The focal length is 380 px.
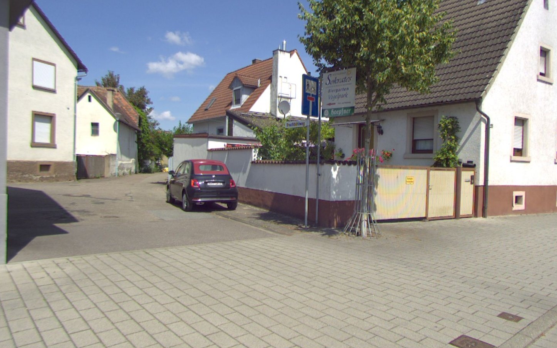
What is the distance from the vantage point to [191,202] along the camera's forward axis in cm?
1115

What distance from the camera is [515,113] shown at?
12461mm

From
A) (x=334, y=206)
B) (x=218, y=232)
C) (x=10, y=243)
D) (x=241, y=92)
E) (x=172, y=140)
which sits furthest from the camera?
(x=241, y=92)

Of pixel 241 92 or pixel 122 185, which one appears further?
pixel 241 92

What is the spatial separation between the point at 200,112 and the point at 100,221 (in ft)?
75.8

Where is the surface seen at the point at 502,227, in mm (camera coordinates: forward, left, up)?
(9671, -5697, -1319)

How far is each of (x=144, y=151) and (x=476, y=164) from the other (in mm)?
39548

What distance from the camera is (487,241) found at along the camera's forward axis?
308 inches

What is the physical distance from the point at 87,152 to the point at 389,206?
82.6ft

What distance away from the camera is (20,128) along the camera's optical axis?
19311 mm

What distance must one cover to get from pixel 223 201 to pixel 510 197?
934cm

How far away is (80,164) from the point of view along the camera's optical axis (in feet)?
85.2

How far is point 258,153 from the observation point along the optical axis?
1281 centimetres

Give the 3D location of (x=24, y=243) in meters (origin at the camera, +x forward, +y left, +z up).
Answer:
(6.34, 4.15, -1.09)

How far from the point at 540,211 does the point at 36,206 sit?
16275 millimetres

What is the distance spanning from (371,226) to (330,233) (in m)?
1.42

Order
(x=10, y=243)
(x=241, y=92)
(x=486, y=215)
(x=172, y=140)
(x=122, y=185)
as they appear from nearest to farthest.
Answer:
(x=10, y=243), (x=486, y=215), (x=122, y=185), (x=172, y=140), (x=241, y=92)

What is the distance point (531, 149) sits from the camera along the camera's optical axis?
516 inches

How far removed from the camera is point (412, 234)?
8.41m

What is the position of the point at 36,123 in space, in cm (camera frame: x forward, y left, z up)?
(2028, 1262, 253)

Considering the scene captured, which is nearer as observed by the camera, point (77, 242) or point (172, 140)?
point (77, 242)

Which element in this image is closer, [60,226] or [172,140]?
[60,226]

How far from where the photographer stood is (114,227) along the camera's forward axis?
810cm
